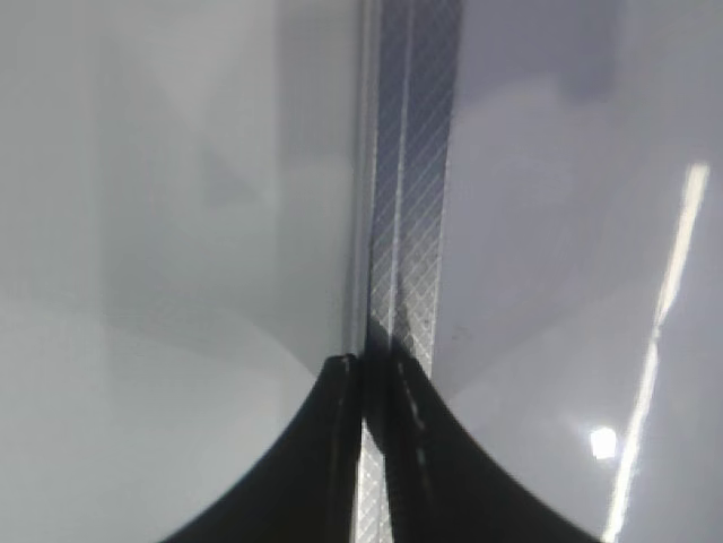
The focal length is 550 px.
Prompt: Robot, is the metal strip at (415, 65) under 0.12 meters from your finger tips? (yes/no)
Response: yes

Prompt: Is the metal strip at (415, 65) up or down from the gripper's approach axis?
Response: up

